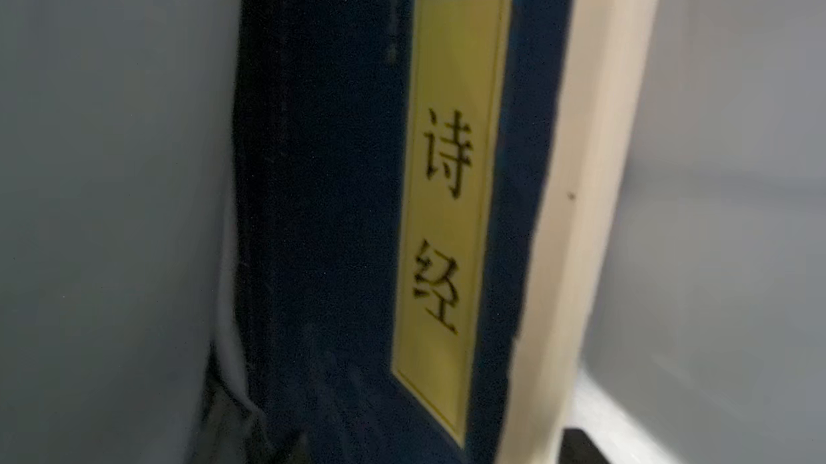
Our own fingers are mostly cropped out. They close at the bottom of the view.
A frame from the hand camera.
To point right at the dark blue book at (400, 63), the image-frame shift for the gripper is up.
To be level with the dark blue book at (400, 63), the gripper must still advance 6 cm.
